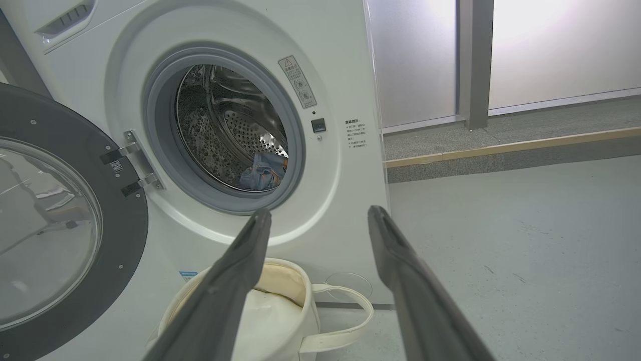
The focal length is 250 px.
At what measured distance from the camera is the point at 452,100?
1.16 metres

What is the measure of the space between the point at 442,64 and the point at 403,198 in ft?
2.08

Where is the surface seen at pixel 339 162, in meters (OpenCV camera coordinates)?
(0.035, -0.030, 0.426)

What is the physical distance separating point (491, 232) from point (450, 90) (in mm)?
706

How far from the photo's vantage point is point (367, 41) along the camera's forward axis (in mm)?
331

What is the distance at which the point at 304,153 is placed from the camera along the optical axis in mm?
451

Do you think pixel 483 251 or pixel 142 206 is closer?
pixel 142 206

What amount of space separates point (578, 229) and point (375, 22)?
1011 mm

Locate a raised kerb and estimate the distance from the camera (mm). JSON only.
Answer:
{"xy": [511, 151], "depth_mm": 963}

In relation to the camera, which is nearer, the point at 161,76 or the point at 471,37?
the point at 161,76

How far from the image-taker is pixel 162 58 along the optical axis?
0.41 m

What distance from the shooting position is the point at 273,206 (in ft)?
1.70

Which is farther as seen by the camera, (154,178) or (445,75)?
(445,75)

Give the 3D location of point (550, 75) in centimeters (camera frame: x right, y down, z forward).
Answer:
(102.1, -45.8, 103.4)

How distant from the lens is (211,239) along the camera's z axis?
587 mm

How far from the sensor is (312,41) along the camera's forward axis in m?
0.34

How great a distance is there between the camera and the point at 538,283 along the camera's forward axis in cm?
56.7

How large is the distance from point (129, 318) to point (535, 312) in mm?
1116
